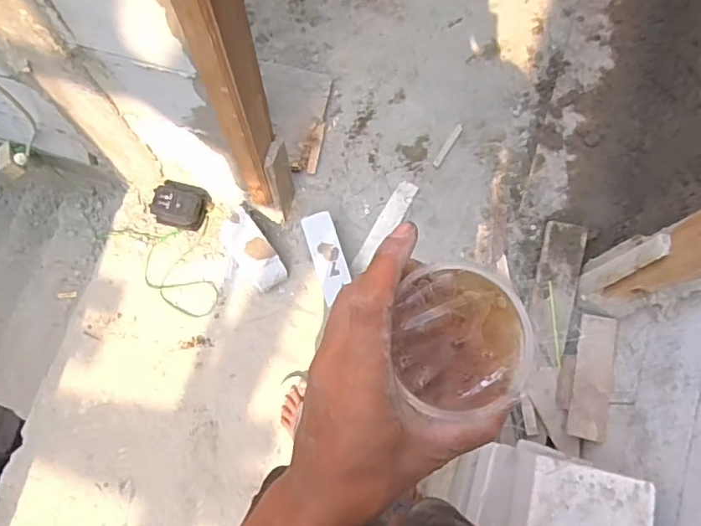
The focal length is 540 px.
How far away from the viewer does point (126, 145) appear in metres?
1.250

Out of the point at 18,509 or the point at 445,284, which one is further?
the point at 18,509

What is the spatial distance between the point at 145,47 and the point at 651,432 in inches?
44.47

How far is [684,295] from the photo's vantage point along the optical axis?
108.5 cm

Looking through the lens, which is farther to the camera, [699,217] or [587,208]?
[587,208]

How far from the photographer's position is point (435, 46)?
1619mm

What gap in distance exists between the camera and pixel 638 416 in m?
1.117

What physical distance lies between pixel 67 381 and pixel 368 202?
89.2cm

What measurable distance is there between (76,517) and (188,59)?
3.577 ft

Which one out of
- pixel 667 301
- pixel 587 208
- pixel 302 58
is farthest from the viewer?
pixel 302 58

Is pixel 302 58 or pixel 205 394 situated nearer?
pixel 205 394

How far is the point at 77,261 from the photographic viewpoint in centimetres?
165.7

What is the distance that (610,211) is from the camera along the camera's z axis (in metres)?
1.435

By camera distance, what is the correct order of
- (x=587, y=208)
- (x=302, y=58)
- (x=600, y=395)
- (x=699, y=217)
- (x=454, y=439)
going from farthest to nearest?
(x=302, y=58) > (x=587, y=208) > (x=600, y=395) > (x=699, y=217) > (x=454, y=439)

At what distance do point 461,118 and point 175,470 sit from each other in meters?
1.199

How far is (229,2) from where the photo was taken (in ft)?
2.390

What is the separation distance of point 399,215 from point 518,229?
324mm

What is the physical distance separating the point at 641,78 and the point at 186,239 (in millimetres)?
1378

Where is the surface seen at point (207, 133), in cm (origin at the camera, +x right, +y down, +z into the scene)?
(-28.0, -25.3, 104.9)

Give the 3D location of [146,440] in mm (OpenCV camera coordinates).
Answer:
(-499, 432, 1308)

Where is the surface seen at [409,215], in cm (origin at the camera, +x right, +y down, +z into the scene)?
(15.9, -12.8, 146.1)

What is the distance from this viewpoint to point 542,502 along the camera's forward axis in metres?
0.863

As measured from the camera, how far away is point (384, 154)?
5.004 feet
